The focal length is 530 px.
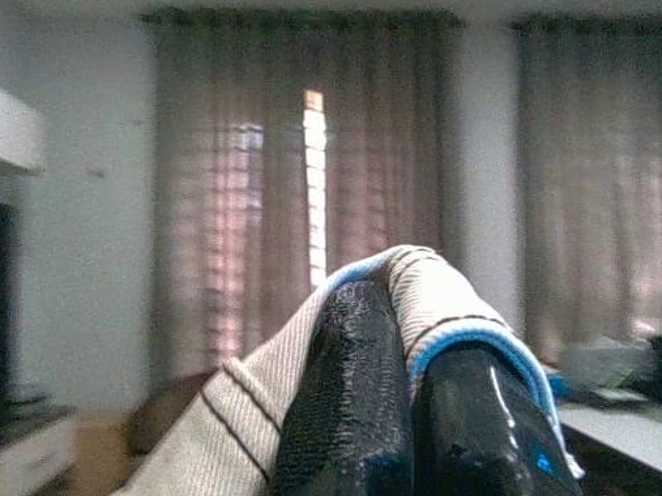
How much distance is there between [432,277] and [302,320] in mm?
28

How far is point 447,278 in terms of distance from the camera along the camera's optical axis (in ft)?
0.29

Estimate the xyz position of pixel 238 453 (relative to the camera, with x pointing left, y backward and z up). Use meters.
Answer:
(0.015, -0.086, -0.034)

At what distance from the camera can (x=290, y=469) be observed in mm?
60

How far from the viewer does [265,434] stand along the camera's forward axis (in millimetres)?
87

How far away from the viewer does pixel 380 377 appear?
0.211 feet

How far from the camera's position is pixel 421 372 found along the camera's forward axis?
0.07 metres

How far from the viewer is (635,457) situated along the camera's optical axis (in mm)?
952

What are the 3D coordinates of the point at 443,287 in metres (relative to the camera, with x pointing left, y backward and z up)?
(-0.018, -0.085, -0.007)

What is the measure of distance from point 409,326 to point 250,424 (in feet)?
0.11

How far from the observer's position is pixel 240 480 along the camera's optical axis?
84 millimetres

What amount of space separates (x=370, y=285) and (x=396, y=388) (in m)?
0.03

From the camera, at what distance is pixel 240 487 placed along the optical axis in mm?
84

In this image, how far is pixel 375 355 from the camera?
6.8 cm

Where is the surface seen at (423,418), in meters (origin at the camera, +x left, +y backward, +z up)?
(-0.012, -0.065, -0.022)
